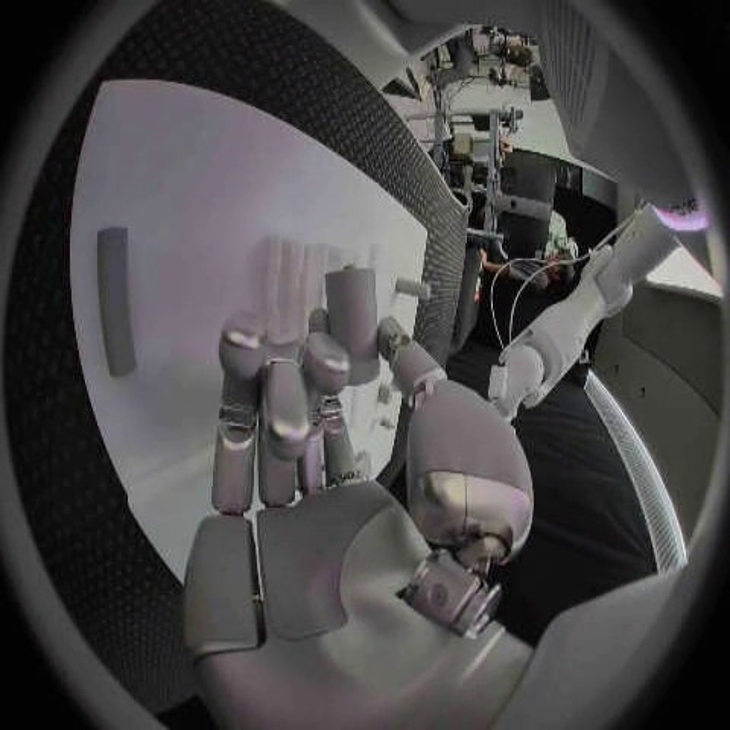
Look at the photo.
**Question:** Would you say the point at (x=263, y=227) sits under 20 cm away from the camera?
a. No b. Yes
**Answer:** b

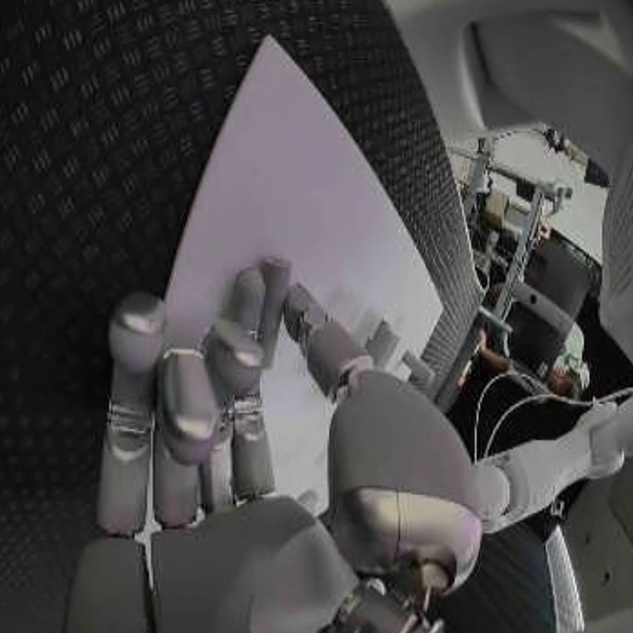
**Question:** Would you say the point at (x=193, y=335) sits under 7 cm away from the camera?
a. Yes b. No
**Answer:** b

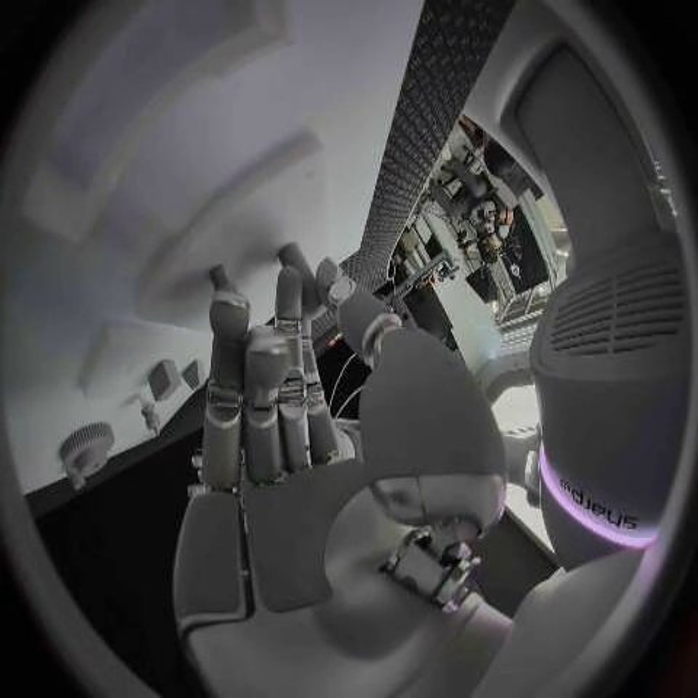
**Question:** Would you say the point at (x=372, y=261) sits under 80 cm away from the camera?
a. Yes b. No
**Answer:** a

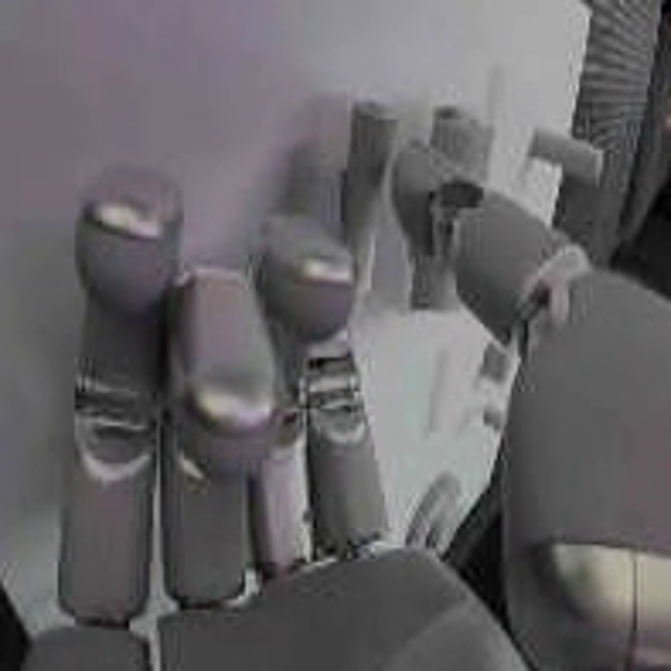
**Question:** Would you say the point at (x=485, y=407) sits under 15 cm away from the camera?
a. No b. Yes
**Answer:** a

